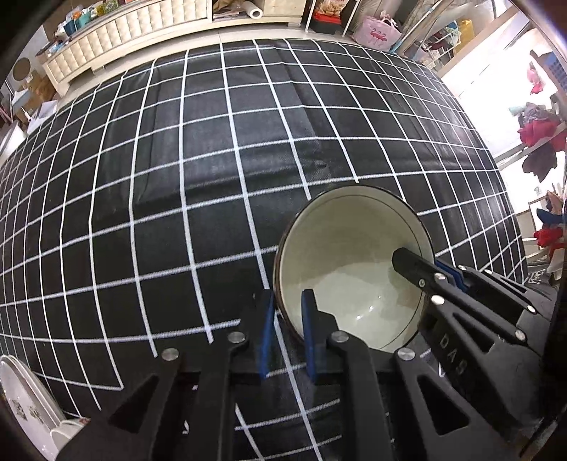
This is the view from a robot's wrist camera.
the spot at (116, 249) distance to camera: 134 mm
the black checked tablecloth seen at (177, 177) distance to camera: 155 mm
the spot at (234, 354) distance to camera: 67 mm
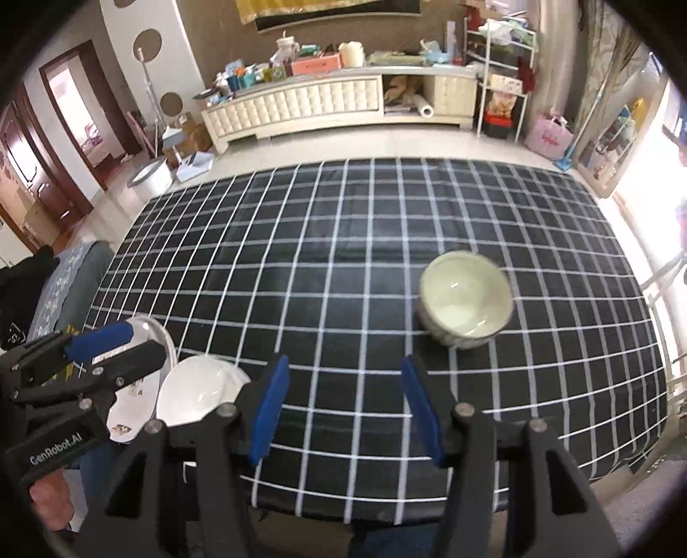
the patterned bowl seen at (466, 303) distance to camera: 286 mm
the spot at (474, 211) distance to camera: 371 mm
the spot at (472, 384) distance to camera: 246 mm
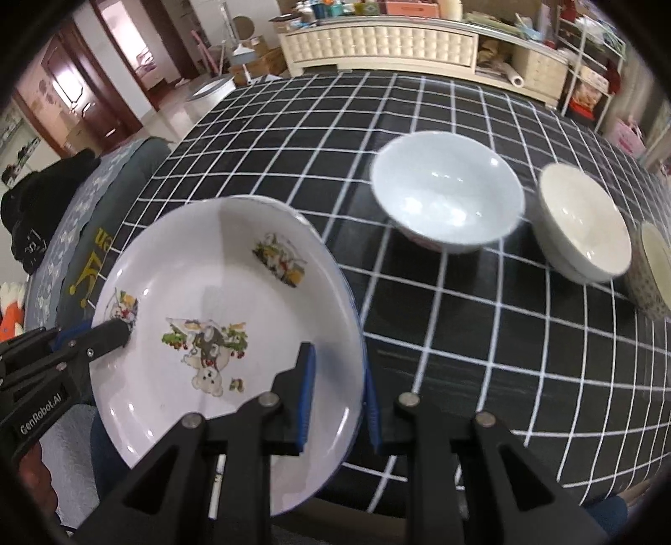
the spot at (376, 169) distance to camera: 168 mm
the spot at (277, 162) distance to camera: 268 mm
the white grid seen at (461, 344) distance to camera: 162 mm
